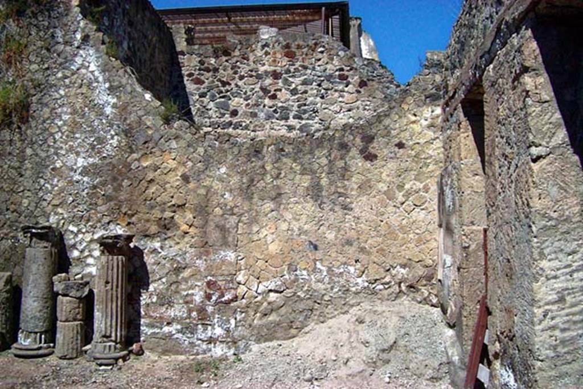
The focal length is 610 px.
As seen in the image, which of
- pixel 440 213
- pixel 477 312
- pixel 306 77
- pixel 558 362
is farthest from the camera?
pixel 306 77

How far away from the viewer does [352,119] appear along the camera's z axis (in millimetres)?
9758

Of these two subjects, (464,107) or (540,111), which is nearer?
(540,111)

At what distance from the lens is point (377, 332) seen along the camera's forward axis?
550 cm

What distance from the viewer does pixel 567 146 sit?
316 centimetres

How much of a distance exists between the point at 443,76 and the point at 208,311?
329 cm

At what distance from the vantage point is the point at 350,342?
5543mm

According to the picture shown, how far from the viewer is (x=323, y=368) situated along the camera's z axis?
5.43 m

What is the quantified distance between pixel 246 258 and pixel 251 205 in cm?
54

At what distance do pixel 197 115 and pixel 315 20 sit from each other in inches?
147

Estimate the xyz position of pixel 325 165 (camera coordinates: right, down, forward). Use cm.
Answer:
(35, -29, 610)

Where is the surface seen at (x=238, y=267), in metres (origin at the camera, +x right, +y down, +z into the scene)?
(-0.54, 0.74, 6.17)

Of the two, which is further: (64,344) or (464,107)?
(64,344)

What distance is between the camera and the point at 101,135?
670 cm

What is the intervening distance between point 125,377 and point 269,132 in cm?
509

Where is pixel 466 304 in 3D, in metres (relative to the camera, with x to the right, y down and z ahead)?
(1.38, 0.87, 4.81)

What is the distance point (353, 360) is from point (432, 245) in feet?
4.39

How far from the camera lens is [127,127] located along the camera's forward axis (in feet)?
21.8

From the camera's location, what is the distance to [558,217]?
10.4 feet

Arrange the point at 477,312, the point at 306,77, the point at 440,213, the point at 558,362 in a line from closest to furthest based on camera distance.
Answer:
the point at 558,362 < the point at 477,312 < the point at 440,213 < the point at 306,77

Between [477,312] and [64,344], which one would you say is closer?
[477,312]

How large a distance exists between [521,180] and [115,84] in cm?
483

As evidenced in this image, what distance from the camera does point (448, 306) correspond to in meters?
5.32
